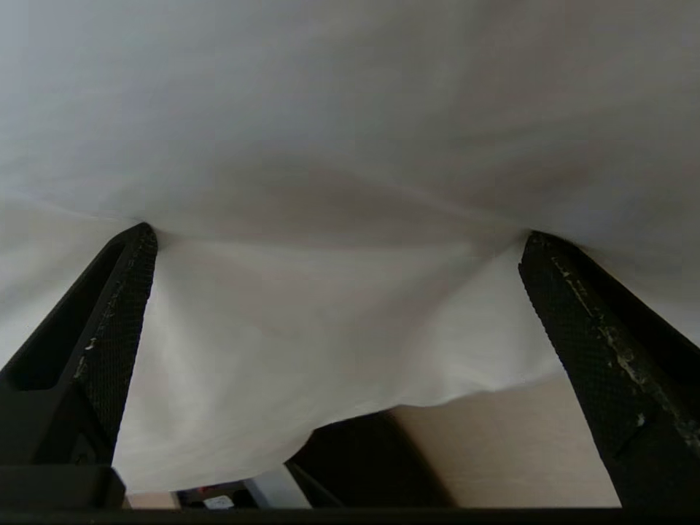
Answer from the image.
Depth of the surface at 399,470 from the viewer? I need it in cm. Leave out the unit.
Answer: 73.9
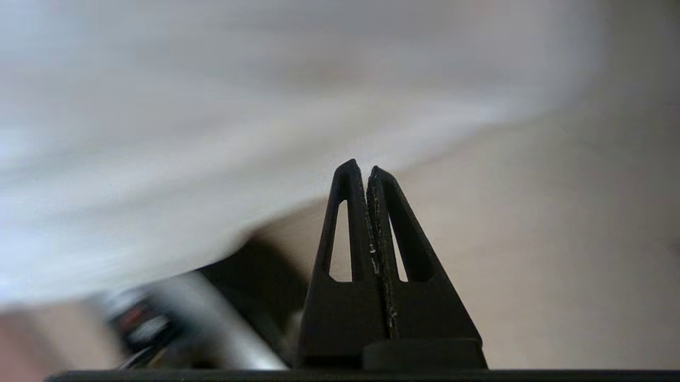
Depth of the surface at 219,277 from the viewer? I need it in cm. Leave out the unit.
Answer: 67.7
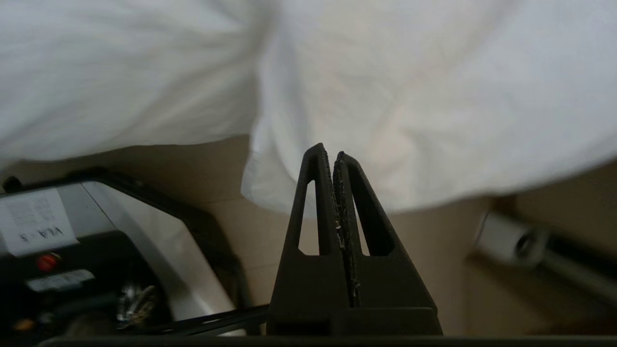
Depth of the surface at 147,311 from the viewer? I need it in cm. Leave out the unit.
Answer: 56.4
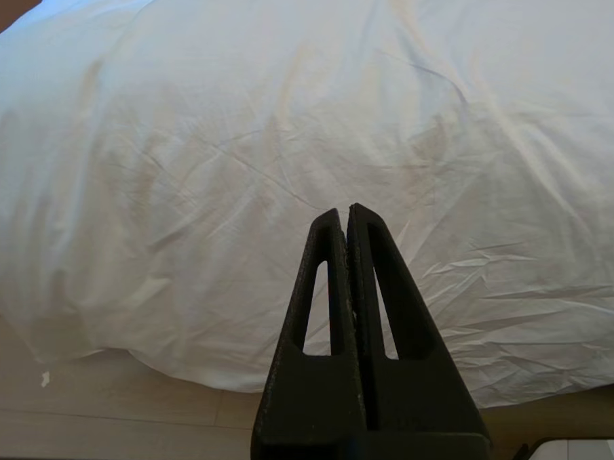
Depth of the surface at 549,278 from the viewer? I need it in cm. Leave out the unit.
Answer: 41.1
